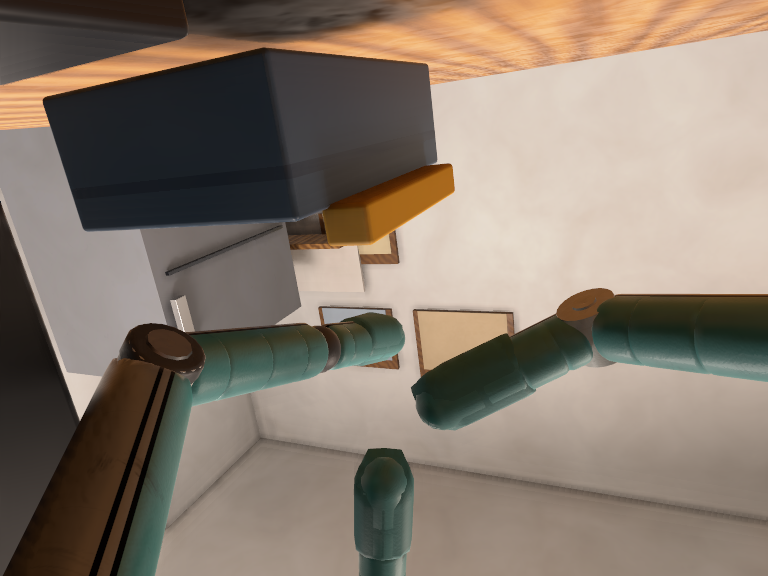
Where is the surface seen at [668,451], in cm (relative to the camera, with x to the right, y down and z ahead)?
(142.0, 81.6, 259.1)

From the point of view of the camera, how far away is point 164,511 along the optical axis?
2.70 inches

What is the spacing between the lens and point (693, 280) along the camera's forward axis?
2.283 m

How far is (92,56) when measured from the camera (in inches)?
3.85

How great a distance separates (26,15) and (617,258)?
101.14 inches

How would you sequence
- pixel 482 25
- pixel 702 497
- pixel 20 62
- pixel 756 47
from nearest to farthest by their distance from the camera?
pixel 20 62
pixel 482 25
pixel 756 47
pixel 702 497

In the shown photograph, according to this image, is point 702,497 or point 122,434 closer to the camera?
point 122,434

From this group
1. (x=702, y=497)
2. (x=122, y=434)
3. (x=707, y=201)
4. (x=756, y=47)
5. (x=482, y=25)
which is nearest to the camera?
(x=122, y=434)

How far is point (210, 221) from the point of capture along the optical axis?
17.3cm

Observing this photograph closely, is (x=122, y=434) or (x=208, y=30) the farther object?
(x=208, y=30)

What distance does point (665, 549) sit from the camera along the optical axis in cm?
243.4

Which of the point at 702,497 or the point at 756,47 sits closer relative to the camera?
the point at 756,47

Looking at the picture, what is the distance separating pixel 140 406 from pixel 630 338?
0.088 meters

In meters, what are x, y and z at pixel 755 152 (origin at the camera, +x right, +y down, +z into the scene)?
(1.460, -0.533, 2.040)

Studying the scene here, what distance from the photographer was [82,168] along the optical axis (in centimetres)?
18.9

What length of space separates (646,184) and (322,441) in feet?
8.265

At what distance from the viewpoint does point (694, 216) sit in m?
2.198

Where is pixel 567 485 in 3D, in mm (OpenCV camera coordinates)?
(1021, 1099, 2889)

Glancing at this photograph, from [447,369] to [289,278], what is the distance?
256.3 centimetres

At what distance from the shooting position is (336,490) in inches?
123.22

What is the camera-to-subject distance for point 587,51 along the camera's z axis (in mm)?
709

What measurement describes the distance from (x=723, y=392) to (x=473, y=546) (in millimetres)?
1396

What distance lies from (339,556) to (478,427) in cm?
101.8
